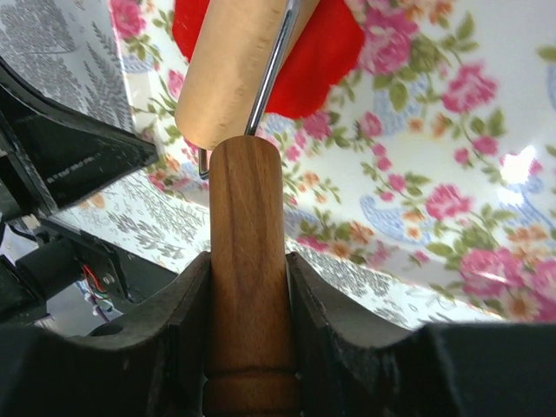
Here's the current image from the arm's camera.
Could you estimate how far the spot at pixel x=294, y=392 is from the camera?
Around 9.8 cm.
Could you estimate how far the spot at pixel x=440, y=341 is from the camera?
Around 3.8 cm.
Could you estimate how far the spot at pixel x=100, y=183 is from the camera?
Around 25.5 cm.
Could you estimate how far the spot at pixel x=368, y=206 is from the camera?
Around 21.0 cm.
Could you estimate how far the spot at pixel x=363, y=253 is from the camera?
Around 22.5 cm.
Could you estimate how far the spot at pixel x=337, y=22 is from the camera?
Around 17.1 cm.
